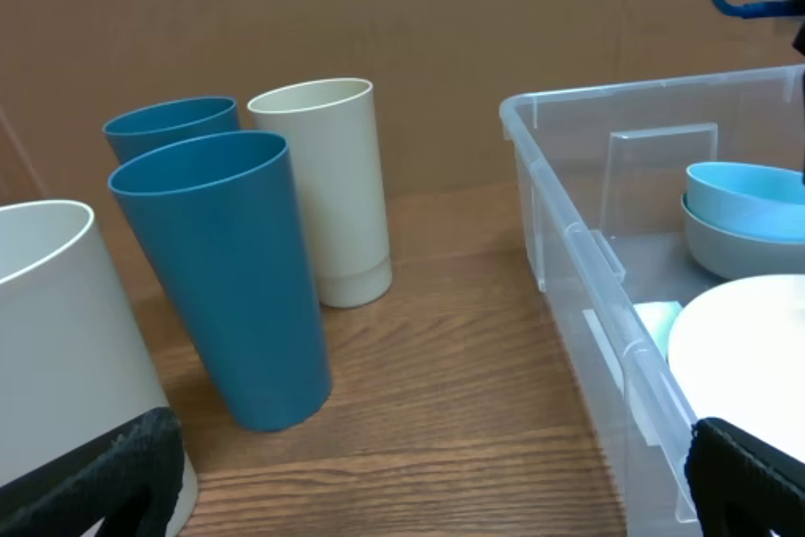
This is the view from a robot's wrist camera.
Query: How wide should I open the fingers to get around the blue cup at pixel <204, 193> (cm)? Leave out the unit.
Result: 7.3
